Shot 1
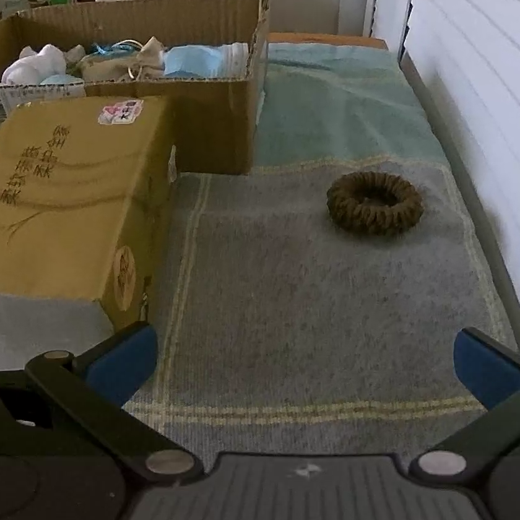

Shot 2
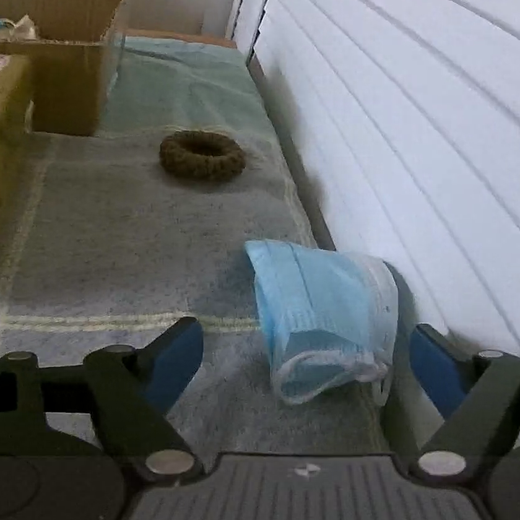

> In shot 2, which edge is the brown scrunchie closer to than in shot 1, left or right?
Left.
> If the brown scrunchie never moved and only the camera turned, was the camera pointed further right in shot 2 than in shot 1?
Yes.
